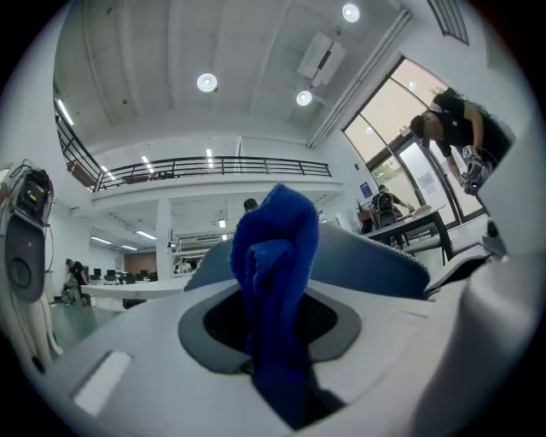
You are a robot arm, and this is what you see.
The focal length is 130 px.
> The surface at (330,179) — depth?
Looks like 409.9 cm.
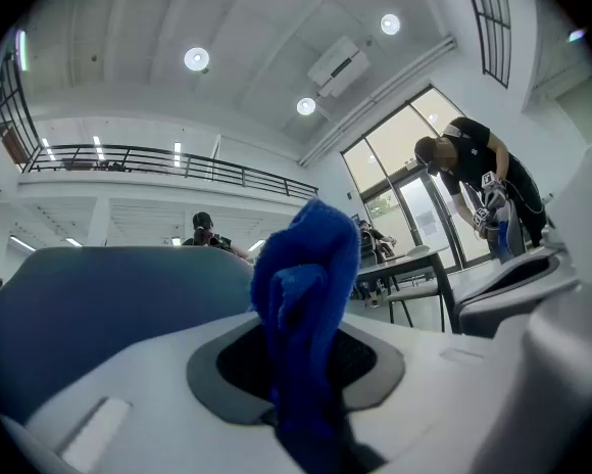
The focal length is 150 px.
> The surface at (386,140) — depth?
Looks like 364.4 cm.
